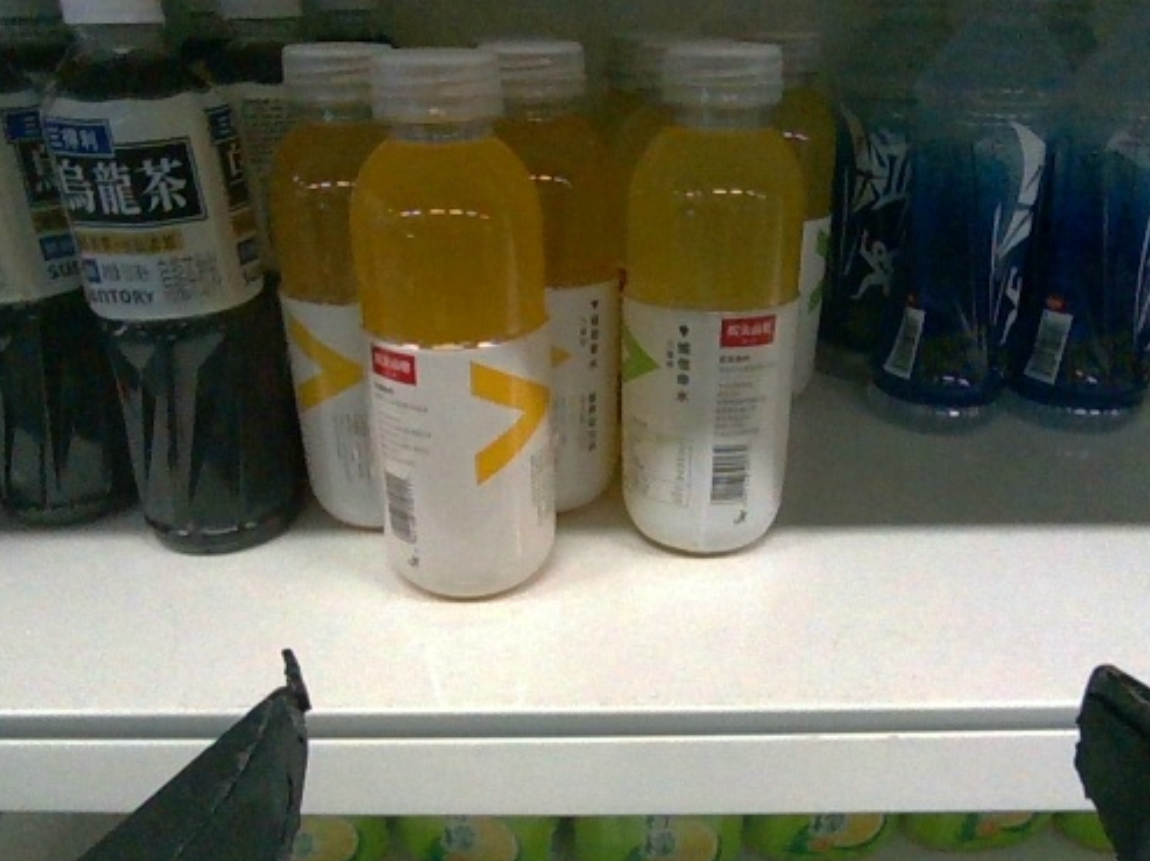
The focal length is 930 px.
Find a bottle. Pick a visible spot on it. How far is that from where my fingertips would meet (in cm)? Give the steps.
Where the fingertips would meet: at (683, 711), depth: about 10.1 cm
Bottle: at (145, 143), depth: about 30.3 cm
Forward = object depth - fingertip depth = 30.3 - 10.1 = 20.2 cm
Right of the fingertips: about -15.9 cm
Down from the fingertips: about -14.1 cm
Total distance = sqrt(forward^2 + right^2 + down^2) = sqrt(20.2^2 + (-15.9)^2 + (-14.1)^2) = 29.3 cm
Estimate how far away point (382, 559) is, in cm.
37.8
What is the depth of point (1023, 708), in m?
0.309
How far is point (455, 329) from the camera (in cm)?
30.2
